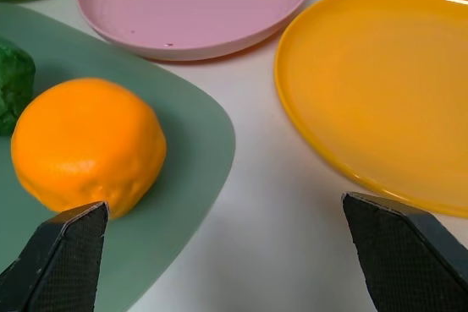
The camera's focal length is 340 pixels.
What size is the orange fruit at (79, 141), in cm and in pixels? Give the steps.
Physical size ≈ 7.1 cm
Edges: (32, 102), (143, 194)
Size in the image = sqrt((143 - 32)^2 + (194 - 102)^2) = 144 px
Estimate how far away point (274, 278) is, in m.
0.168
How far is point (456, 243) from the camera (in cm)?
6.6
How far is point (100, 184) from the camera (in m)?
0.146
